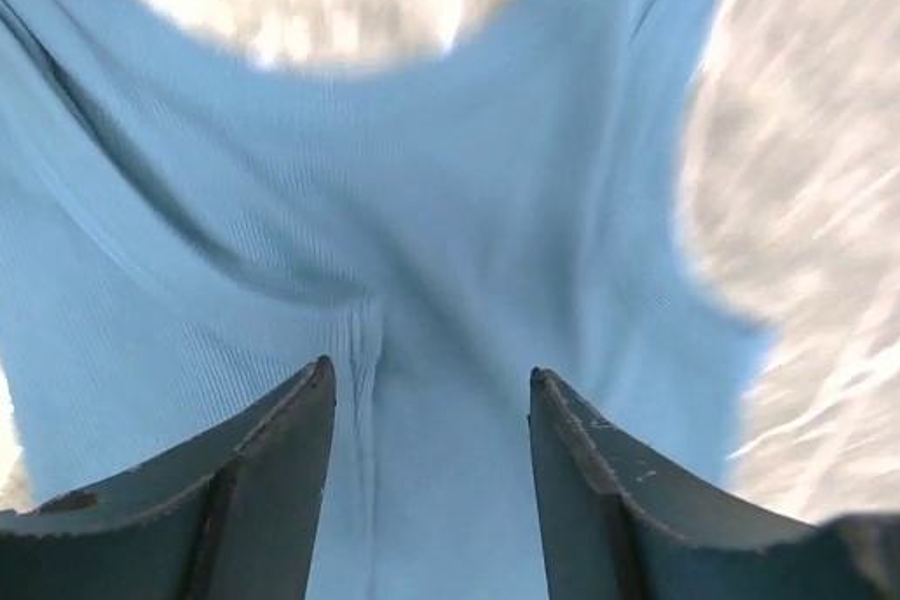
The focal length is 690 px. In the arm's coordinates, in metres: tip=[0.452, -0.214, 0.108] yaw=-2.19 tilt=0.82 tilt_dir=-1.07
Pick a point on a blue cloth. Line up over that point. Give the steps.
Blue cloth: at (187, 220)
Going straight down, the gripper lands at: (333, 314)
Offset right in the picture ≈ -0.043 m
Offset up in the picture ≈ 0.031 m
Picture right, in the arm's axes = (cos(yaw), sin(yaw)) = (cos(-2.19), sin(-2.19)) = (-0.580, -0.814)
Picture up, in the arm's axes = (-sin(yaw), cos(yaw)) = (0.814, -0.580)
Move = offset right · picture right + offset up · picture up = -0.043 · (-0.580, -0.814) + 0.031 · (0.814, -0.580) = (0.050, 0.017) m
Target = tip + move = (0.452, -0.214) + (0.050, 0.017) = (0.502, -0.197) m
Distance to move = √(0.050² + 0.017²) = 0.053 m
Already lined up (within 0.02 m)? 0.053 ≥ 0.02, so no
